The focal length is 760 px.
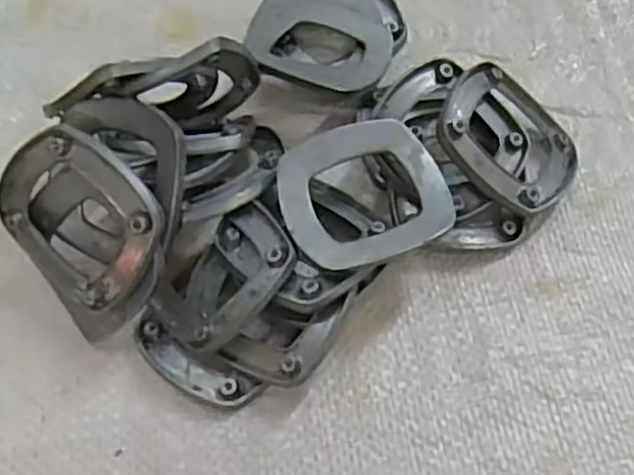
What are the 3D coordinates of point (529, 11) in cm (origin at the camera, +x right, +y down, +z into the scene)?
(10.3, -11.0, 36.1)

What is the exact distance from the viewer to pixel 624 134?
1.064ft

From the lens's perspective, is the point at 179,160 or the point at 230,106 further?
the point at 230,106

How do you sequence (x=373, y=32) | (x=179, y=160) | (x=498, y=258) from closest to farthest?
(x=179, y=160) → (x=498, y=258) → (x=373, y=32)

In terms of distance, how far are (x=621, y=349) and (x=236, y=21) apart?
0.754 ft

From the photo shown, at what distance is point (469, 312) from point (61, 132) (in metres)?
0.164

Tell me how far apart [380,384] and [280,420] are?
39mm

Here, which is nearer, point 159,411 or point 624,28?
point 159,411

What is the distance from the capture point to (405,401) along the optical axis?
279mm

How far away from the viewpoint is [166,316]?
0.949 ft

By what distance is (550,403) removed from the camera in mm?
275

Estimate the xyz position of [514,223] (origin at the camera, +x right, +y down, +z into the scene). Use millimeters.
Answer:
(79, -6, 300)

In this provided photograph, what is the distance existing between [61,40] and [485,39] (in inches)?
7.97

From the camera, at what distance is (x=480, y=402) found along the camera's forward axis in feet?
0.905

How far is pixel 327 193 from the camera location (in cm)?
30.8

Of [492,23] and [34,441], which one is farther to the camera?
[492,23]

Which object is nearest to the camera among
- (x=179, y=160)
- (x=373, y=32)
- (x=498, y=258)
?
(x=179, y=160)

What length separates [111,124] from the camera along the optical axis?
28.4 centimetres

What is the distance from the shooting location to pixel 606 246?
0.301 meters

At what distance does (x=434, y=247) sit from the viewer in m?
0.305

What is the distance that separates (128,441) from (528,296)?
0.159 m

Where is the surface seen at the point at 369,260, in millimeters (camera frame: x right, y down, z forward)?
(19, 8, 269)

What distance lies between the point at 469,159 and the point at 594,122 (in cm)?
7.4
